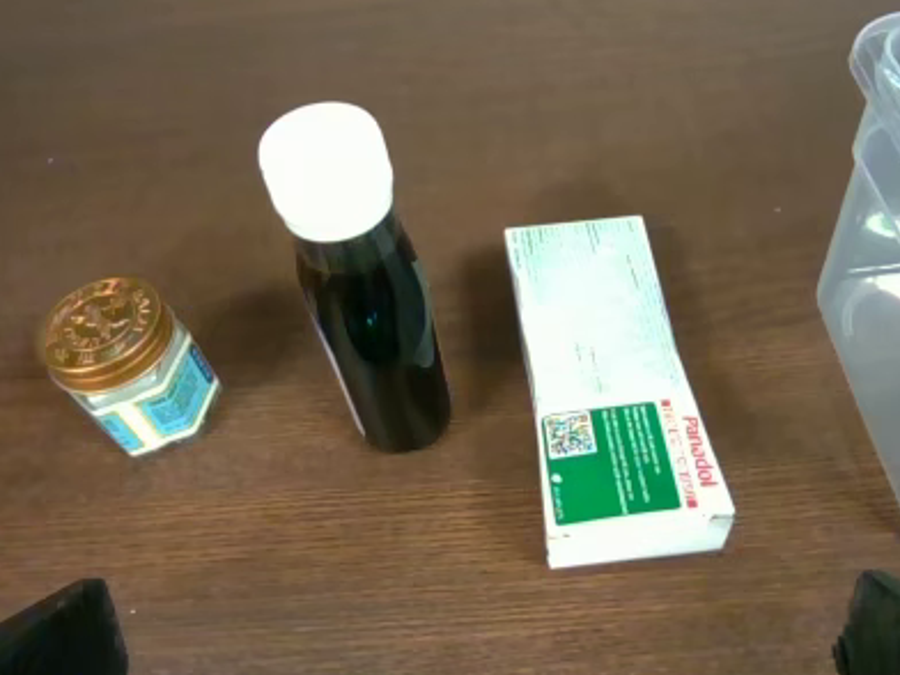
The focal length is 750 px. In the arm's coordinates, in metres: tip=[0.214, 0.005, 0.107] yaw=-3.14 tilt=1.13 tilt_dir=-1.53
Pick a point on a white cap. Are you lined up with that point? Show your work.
White cap: at (320, 152)
Spot straight below the gripper: below the picture
Error right in the picture ≈ -0.041 m
Error up in the picture ≈ 0.112 m
Picture right, in the arm's axes = (cos(yaw), sin(yaw)) = (cos(-3.14), sin(-3.14)) = (-1.000, -0.002)
Picture up, in the arm's axes = (-sin(yaw), cos(yaw)) = (0.002, -1.000)
Move = error right · picture right + error up · picture up = -0.041 · (-1.000, -0.002) + 0.112 · (0.002, -1.000) = (0.041, -0.112) m
Target = tip + move = (0.214, 0.005) + (0.041, -0.112) = (0.255, -0.107) m
Distance to move = √(0.041² + (-0.112)²) = 0.119 m
Lined up (within 0.02 m)? 0.119 ≥ 0.02, so no
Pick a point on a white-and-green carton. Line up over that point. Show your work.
White-and-green carton: at (637, 497)
Spot straight below the gripper: below the picture
Error right in the picture ≈ 0.033 m
Error up in the picture ≈ 0.062 m
Picture right, in the arm's axes = (cos(yaw), sin(yaw)) = (cos(-3.14), sin(-3.14)) = (-1.000, -0.002)
Picture up, in the arm's axes = (-sin(yaw), cos(yaw)) = (0.002, -1.000)
Move = error right · picture right + error up · picture up = 0.033 · (-1.000, -0.002) + 0.062 · (0.002, -1.000) = (-0.033, -0.062) m
Target = tip + move = (0.214, 0.005) + (-0.033, -0.062) = (0.181, -0.057) m
Distance to move = √((-0.033)² + (-0.062)²) = 0.070 m
Lined up to begin with (within 0.02 m)? 0.070 ≥ 0.02, so no
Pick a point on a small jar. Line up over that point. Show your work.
Small jar: at (122, 354)
Spot straight below the gripper: below the picture
Error right in the picture ≈ -0.117 m
Error up in the picture ≈ 0.105 m
Picture right, in the arm's axes = (cos(yaw), sin(yaw)) = (cos(-3.14), sin(-3.14)) = (-1.000, -0.002)
Picture up, in the arm's axes = (-sin(yaw), cos(yaw)) = (0.002, -1.000)
Move = error right · picture right + error up · picture up = -0.117 · (-1.000, -0.002) + 0.105 · (0.002, -1.000) = (0.117, -0.105) m
Target = tip + move = (0.214, 0.005) + (0.117, -0.105) = (0.331, -0.100) m
Distance to move = √(0.117² + (-0.105)²) = 0.157 m
Lined up to begin with (within 0.02 m)? 0.157 ≥ 0.02, so no
